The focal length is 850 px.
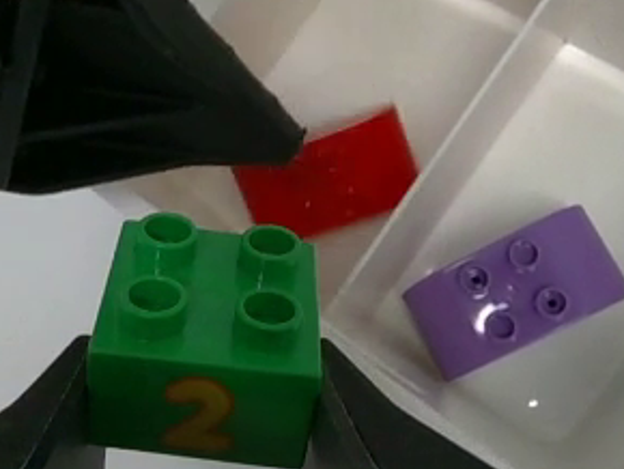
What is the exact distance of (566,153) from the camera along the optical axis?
0.303 meters

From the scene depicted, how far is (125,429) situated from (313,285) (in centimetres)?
3.5

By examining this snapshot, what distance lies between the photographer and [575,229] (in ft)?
0.865

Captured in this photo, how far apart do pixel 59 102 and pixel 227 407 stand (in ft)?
0.319

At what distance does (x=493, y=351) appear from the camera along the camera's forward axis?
0.260m

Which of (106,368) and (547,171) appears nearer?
(106,368)

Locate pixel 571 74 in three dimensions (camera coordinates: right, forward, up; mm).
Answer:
(90, 307, 56)

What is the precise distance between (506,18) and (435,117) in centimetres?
4.4

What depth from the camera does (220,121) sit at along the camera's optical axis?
0.671 feet

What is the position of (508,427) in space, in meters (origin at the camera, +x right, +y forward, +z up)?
(0.065, 0.292, -0.064)

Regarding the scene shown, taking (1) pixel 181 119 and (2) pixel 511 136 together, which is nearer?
(1) pixel 181 119

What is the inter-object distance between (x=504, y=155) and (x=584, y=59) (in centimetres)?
4.3

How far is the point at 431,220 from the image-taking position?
0.967ft

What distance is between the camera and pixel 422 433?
0.100m

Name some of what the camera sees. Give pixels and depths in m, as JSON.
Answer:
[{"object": "green brick", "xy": [201, 351], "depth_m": 0.113}]

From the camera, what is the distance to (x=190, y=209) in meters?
0.315

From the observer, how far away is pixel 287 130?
21.6cm

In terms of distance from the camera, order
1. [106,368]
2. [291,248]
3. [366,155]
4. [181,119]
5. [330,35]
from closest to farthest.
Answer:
[106,368] < [291,248] < [181,119] < [366,155] < [330,35]
